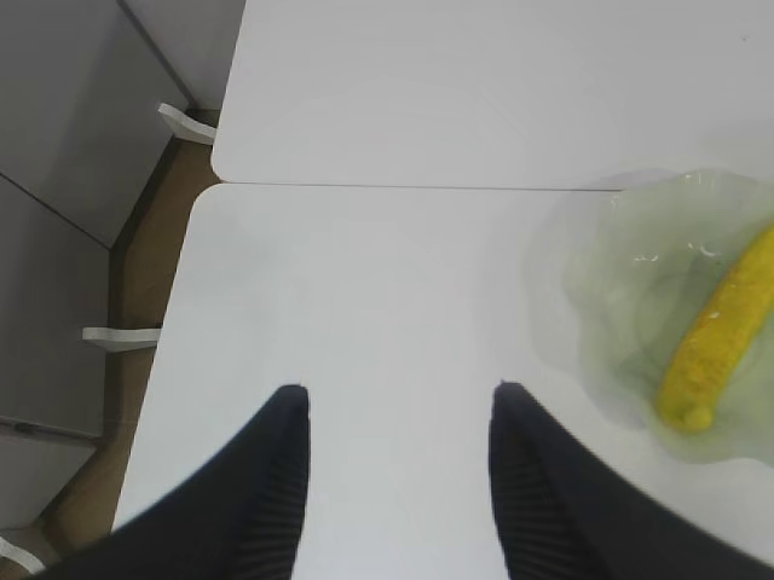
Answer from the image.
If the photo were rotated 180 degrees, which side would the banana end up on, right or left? left
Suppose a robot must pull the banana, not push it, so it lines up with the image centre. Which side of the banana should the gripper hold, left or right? left
